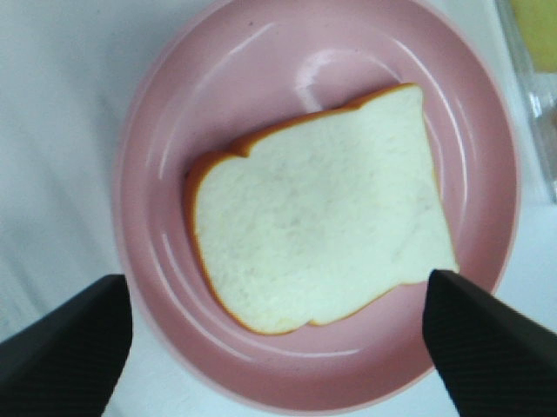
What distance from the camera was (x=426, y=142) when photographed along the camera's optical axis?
22.0 centimetres

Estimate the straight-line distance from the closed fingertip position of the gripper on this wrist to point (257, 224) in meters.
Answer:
0.073

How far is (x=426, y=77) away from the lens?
0.229 m

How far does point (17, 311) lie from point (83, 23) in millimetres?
126

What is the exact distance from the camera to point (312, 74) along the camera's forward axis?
0.706ft

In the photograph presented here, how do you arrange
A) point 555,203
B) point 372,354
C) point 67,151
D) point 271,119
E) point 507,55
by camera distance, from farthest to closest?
1. point 555,203
2. point 507,55
3. point 372,354
4. point 271,119
5. point 67,151

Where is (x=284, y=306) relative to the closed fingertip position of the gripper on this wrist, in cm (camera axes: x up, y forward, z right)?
(-2.3, 8.0, 0.3)

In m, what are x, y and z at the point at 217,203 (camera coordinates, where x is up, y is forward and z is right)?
(-0.006, 0.186, -0.026)

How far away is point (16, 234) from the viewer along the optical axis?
0.183 meters

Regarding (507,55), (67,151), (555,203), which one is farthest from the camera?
(555,203)

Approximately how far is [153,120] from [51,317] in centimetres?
10.6

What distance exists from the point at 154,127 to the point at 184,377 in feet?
0.411

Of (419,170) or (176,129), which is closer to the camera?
(176,129)

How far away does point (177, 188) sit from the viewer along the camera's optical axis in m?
0.197

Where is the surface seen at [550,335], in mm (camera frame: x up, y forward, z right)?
(-28, 84, 53)

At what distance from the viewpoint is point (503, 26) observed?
26.2 centimetres

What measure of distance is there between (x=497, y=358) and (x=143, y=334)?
166 millimetres

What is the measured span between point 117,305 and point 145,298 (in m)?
0.076

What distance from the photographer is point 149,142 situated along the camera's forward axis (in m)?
0.184

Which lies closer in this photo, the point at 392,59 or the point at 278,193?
the point at 278,193

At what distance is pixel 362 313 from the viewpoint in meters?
0.239

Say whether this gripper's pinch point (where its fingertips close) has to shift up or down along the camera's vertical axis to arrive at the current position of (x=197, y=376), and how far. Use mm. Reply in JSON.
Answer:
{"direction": "down", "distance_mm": 50}

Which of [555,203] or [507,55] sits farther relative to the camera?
[555,203]

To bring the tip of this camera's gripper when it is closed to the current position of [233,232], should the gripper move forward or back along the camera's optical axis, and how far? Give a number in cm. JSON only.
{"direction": "forward", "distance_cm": 6.8}

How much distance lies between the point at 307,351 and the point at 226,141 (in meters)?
0.119

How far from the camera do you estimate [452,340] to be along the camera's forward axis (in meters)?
0.106

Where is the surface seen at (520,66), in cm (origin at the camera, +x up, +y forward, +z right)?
(7.6, 26.7, 14.9)
